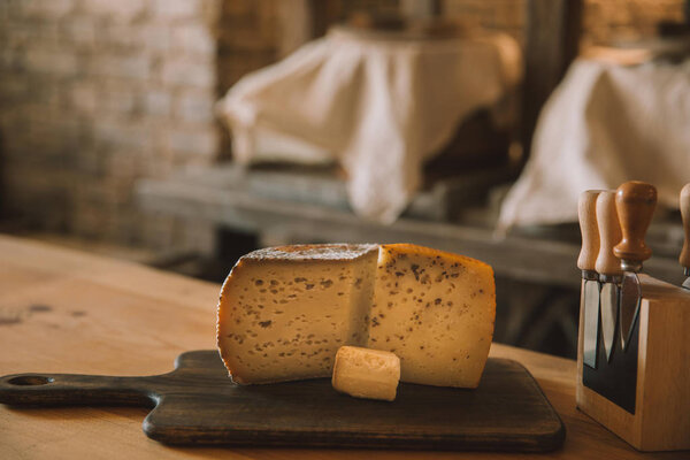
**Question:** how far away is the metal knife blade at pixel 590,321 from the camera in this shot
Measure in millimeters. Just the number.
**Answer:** 831

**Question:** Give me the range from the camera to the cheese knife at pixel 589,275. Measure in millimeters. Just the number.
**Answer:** 833

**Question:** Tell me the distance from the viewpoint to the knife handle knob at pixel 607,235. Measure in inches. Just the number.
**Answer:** 31.8

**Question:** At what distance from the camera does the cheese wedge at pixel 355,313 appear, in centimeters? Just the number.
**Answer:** 87.7

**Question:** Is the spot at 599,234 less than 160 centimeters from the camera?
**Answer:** Yes

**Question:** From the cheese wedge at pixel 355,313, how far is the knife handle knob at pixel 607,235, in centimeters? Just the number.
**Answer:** 19.6

